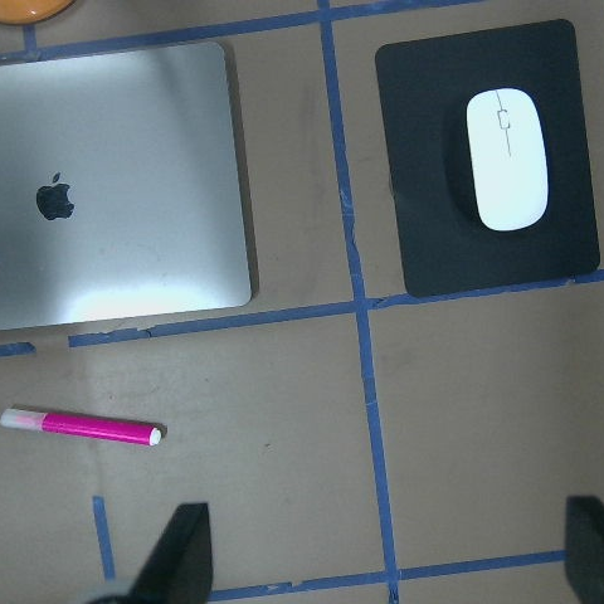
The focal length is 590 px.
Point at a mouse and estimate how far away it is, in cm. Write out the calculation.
Location: (505, 132)
Edge pixels: (499, 88), (517, 229)
Span in the image = √((517 - 499)² + (229 - 88)²) = 142 px
Actual span ≈ 11.3 cm
Distance from the camera = focal length · actual span / span in the image = 590 · 11.3 / 142 = 47.0 cm
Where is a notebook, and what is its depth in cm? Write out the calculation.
Location: (88, 191)
Edge pixels: (68, 59), (94, 319)
Span in the image = √((94 - 68)² + (319 - 59)²) = 261 px
Actual span ≈ 21.4 cm
Distance from the camera = focal length · actual span / span in the image = 590 · 21.4 / 261 = 48.4 cm
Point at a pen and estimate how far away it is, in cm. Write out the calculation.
Location: (15, 418)
Edge pixels: (2, 416), (160, 436)
Span in the image = √((160 - 2)² + (436 - 416)²) = 159 px
Actual span ≈ 13.9 cm
Distance from the camera = focal length · actual span / span in the image = 590 · 13.9 / 159 = 51.6 cm
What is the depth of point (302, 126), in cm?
48.6
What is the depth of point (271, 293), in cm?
49.6
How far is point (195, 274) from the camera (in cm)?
49.1
